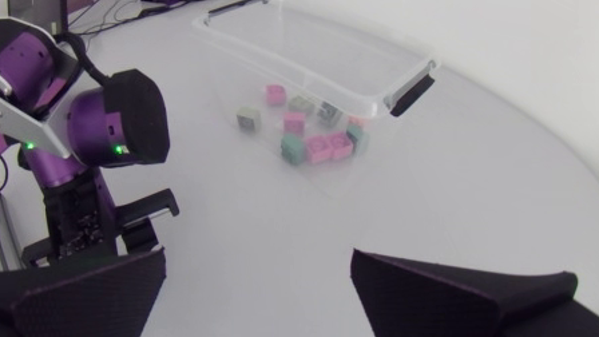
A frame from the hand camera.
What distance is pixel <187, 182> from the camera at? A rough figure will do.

About 40 centimeters.

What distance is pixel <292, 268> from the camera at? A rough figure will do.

About 33 centimeters.

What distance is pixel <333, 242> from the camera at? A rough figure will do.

About 35 centimeters.

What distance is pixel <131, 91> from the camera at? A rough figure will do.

About 16 centimeters.

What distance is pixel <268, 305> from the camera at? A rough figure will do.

About 30 centimeters.

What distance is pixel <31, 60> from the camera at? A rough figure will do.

About 13 centimeters.

